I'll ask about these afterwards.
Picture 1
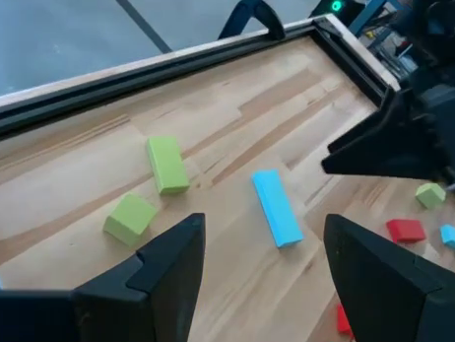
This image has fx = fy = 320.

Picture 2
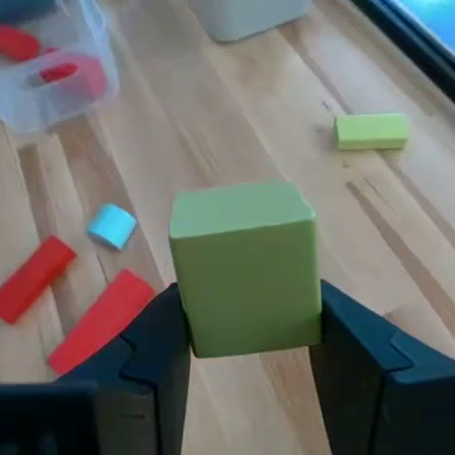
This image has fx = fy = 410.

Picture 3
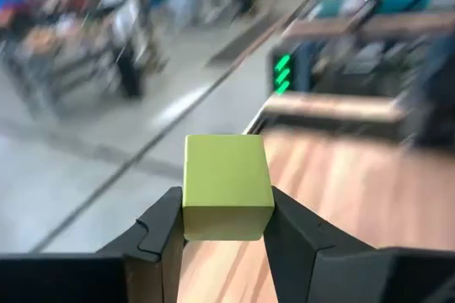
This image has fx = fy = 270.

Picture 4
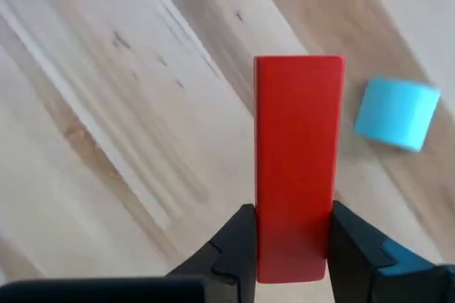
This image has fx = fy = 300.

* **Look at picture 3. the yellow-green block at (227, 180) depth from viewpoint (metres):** 0.09
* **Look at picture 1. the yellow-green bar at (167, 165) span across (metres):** 0.03
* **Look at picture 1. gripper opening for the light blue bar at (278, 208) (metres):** 0.03
